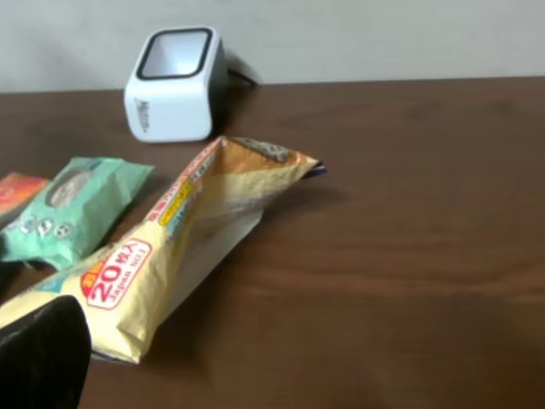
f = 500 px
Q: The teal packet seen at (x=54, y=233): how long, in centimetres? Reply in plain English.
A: The longest measurement of the teal packet seen at (x=54, y=233) is around 10.3 centimetres.
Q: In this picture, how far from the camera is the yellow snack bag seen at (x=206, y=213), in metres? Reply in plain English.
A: The yellow snack bag seen at (x=206, y=213) appears at a camera distance of 0.319 metres.
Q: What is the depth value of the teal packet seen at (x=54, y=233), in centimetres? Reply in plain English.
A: In this image, the depth of the teal packet seen at (x=54, y=233) is roughly 35.5 centimetres.
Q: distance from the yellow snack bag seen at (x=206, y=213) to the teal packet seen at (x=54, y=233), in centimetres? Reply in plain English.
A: The yellow snack bag seen at (x=206, y=213) and the teal packet seen at (x=54, y=233) sit about 12.4 centimetres from each other.
